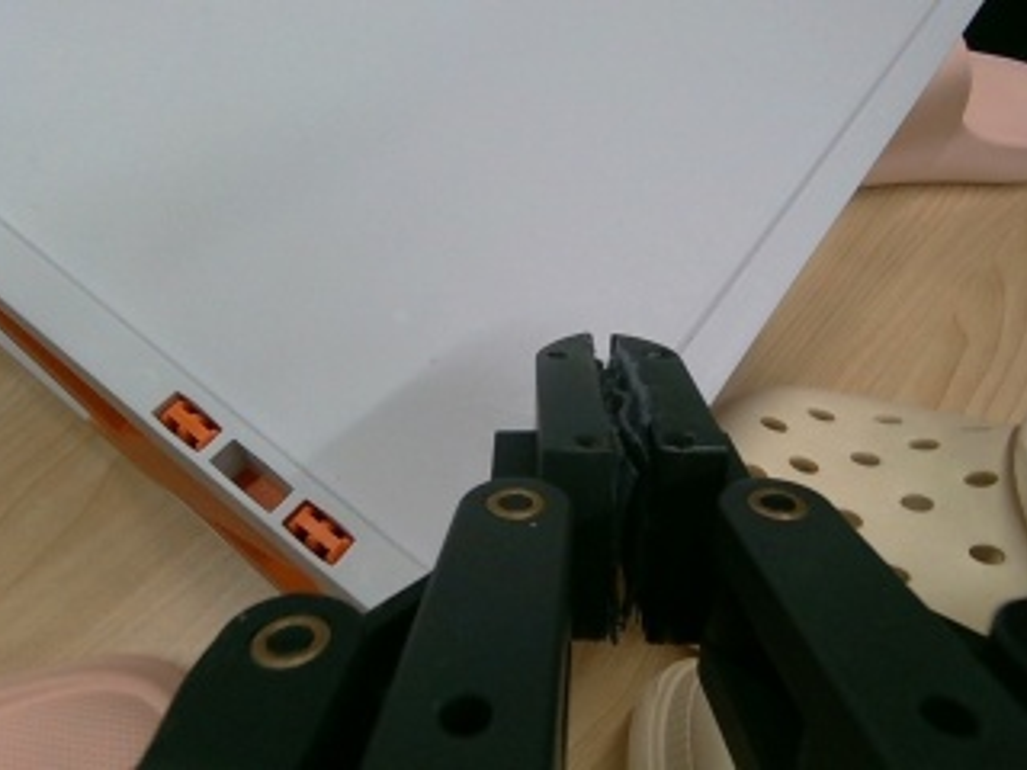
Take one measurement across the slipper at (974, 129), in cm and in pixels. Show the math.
True size ≈ 7.6 cm
Endpoints: (973, 52), (976, 180)
Size in the image = √((976 - 973)² + (180 - 52)²) = 128 px
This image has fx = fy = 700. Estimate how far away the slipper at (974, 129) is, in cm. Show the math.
Depth = focal length · true size / size in the image = 700 · 7.6 / 128 = 41.6 cm
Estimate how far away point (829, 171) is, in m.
0.150
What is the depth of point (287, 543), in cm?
10.0
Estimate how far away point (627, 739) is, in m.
0.250
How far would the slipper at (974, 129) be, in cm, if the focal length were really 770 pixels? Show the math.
Depth = focal length · true size / size in the image = 770 · 7.6 / 128 = 45.7 cm
